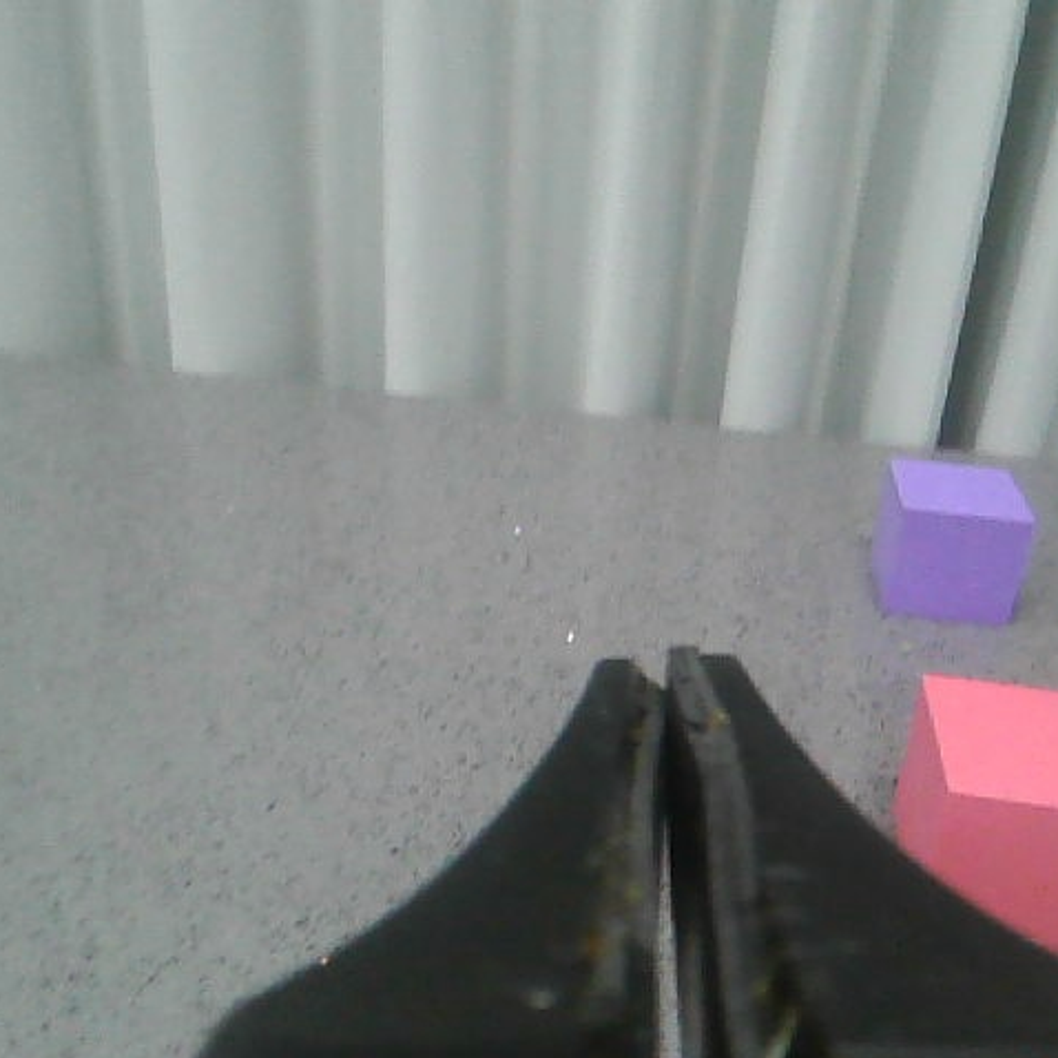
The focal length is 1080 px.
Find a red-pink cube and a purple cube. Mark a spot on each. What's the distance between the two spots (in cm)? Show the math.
Red-pink cube: at (1021, 806), depth ≈ 32.2 cm
Purple cube: at (952, 543), depth ≈ 50.5 cm
Difference across the image ≈ 7.3 cm
Depth difference = 50.5 − 32.2 = 18.3 cm
Straight-line distance = √(difference across the image² + depth difference²) = √(7.3² + 18.3²) = 19.7 cm
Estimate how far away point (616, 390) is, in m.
0.735
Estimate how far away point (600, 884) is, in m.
0.074
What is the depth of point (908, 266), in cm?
69.9
